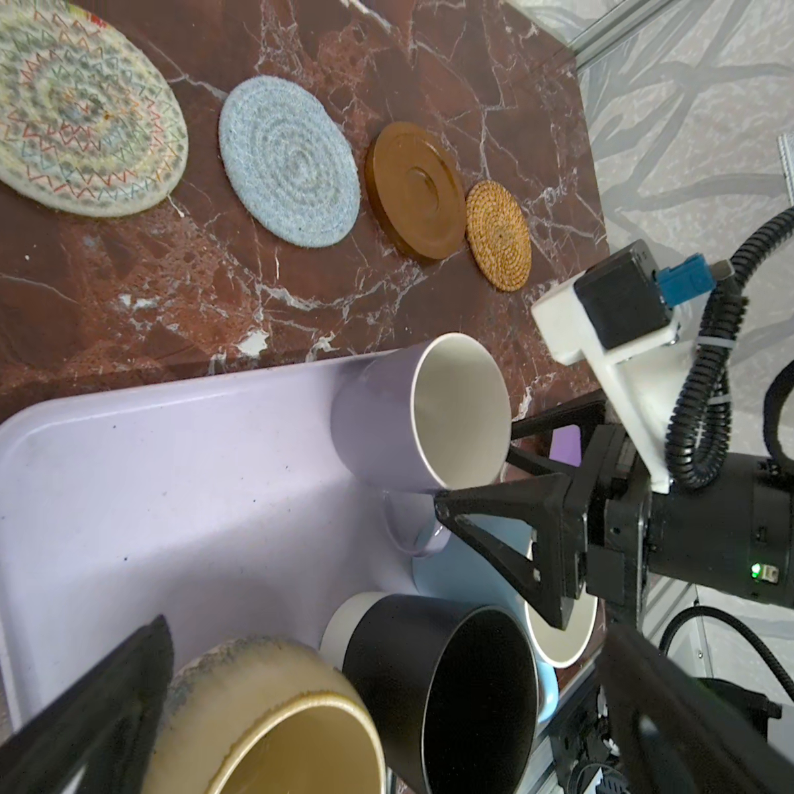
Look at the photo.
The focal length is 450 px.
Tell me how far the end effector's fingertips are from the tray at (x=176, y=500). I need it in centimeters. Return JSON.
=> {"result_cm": 17.6}
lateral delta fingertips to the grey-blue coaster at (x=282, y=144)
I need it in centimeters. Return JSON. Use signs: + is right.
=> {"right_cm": -6.4}
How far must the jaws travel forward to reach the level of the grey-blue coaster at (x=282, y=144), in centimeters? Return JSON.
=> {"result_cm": 27.6}
